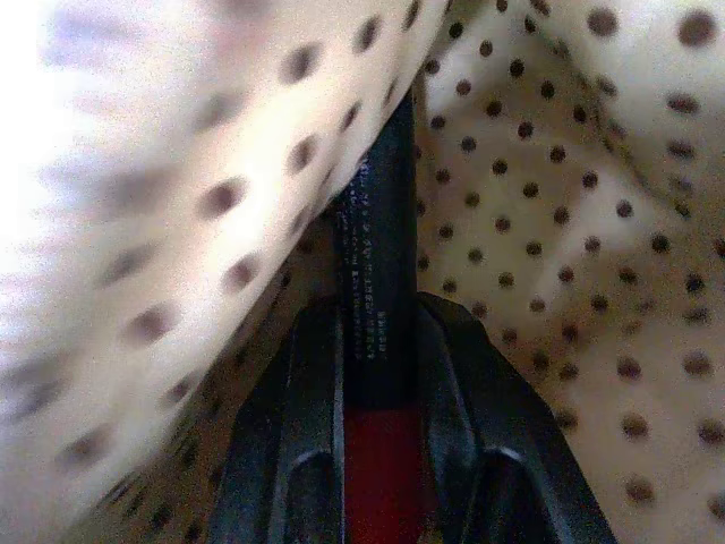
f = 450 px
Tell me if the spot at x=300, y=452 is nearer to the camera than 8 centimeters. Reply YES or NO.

YES

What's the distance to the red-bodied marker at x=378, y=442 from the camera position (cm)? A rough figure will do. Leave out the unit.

9

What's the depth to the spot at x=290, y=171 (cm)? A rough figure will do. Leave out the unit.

6

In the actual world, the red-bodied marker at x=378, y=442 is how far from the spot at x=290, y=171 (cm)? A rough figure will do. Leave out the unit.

6

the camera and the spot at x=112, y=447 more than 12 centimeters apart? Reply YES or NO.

NO

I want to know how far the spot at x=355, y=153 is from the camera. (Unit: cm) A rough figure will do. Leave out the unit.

8

